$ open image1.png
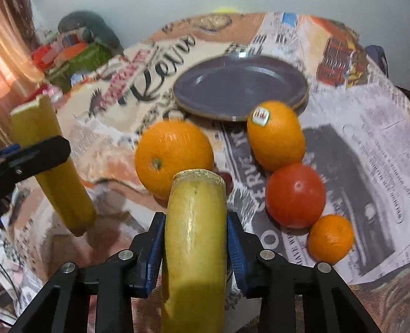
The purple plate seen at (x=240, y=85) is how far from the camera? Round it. I'd say 27 cm.
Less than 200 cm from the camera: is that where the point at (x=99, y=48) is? yep
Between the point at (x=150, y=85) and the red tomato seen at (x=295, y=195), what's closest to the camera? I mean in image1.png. It looks like the red tomato seen at (x=295, y=195) is nearer.
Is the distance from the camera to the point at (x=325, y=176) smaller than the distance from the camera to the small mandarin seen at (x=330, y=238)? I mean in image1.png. nope
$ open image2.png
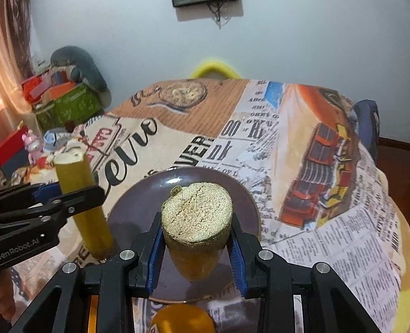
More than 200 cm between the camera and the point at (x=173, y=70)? nope
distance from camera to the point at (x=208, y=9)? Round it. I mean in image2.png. 91 cm from the camera.
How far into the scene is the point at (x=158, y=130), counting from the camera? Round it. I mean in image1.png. Around 15 cm.
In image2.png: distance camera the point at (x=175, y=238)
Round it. Looks like 9 cm.
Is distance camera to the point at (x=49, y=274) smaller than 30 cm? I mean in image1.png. yep
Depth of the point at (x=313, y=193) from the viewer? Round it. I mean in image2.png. I'd estimate 25 cm.
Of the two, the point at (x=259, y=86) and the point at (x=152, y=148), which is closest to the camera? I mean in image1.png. It looks like the point at (x=152, y=148) is nearer.
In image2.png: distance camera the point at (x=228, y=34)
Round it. Looks like 99 cm.
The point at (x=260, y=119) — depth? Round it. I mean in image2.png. Close to 40 cm.
